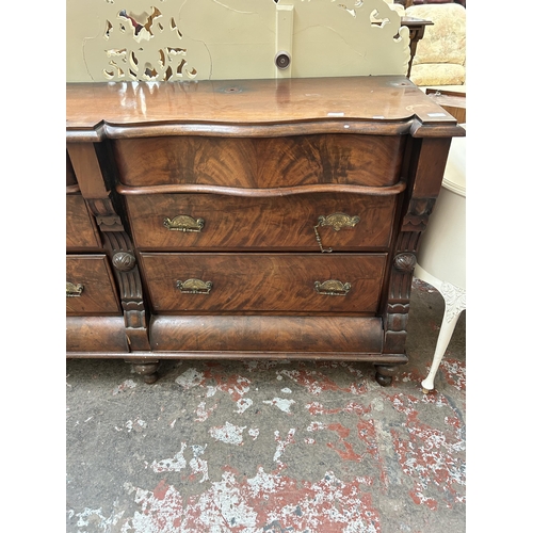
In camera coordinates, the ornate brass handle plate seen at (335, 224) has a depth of 142 centimetres.
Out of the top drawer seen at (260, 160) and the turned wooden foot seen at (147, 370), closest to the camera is the top drawer.
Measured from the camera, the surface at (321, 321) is 161 centimetres away.
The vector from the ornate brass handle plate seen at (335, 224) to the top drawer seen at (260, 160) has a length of 27 centimetres.
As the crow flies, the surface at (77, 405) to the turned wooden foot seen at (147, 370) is 25 centimetres.
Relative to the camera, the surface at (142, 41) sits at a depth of 156 centimetres.
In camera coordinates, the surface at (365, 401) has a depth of 166 centimetres.
